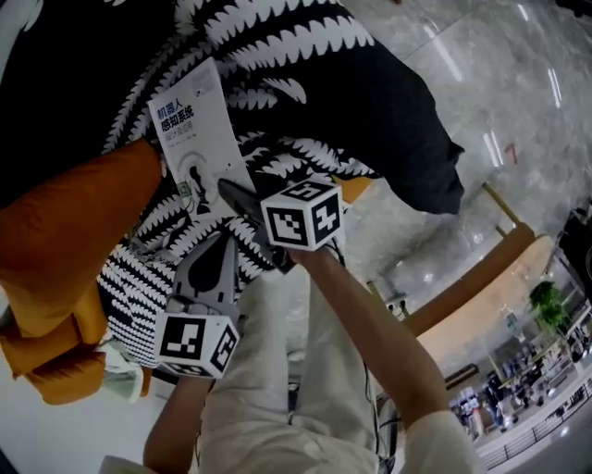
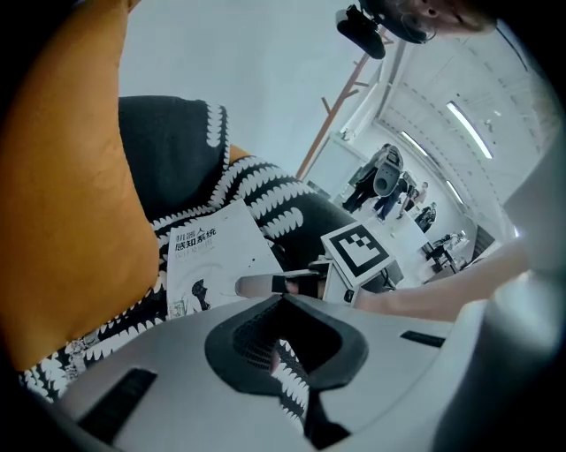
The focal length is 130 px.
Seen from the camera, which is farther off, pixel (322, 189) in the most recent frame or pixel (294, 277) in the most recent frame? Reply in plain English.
That's pixel (322, 189) in the most recent frame.
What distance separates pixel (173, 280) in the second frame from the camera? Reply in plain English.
I'd say 18.0 cm.
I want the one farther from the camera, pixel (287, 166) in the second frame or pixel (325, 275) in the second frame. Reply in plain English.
Pixel (287, 166) in the second frame.
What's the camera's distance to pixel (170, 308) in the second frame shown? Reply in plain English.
14.8 cm.
